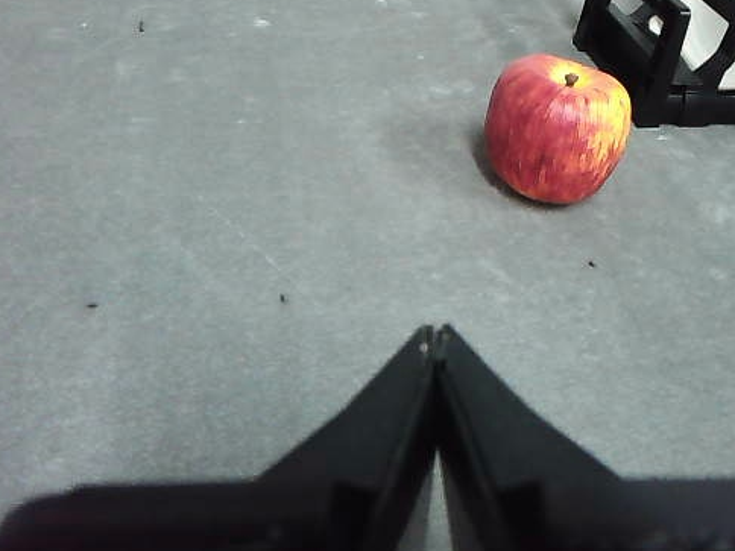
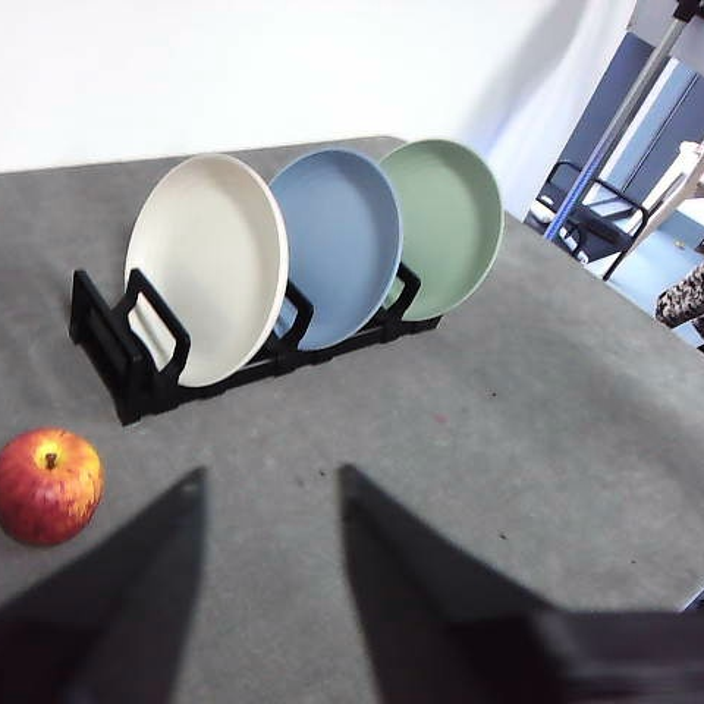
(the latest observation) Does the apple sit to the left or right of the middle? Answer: left
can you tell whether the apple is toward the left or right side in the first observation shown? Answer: right
